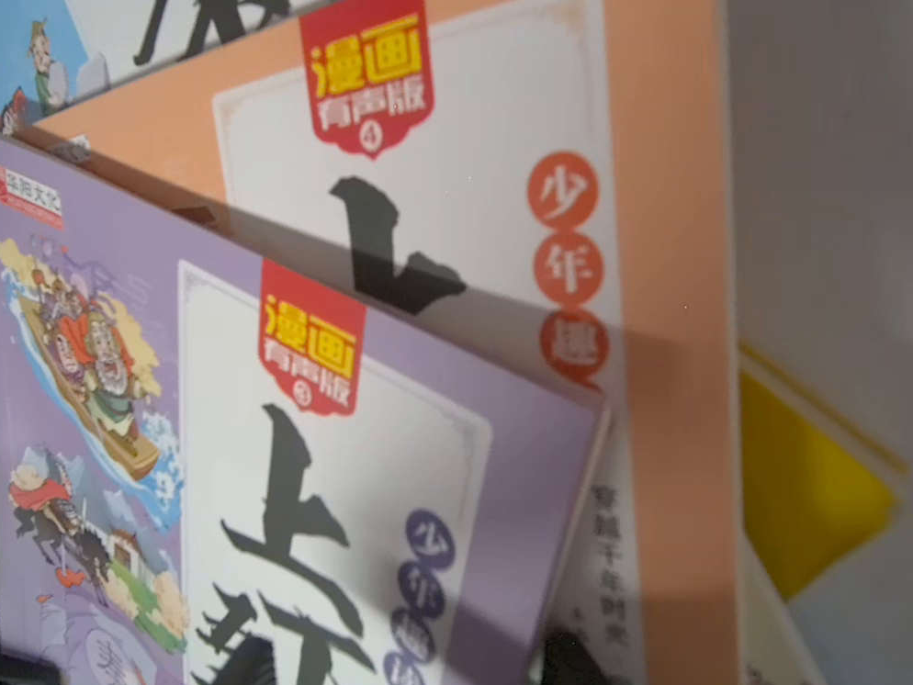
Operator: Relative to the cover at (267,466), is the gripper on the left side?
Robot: no
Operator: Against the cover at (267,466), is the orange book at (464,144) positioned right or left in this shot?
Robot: right
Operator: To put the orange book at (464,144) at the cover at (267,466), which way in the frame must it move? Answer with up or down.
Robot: down
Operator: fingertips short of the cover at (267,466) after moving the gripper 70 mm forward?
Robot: no
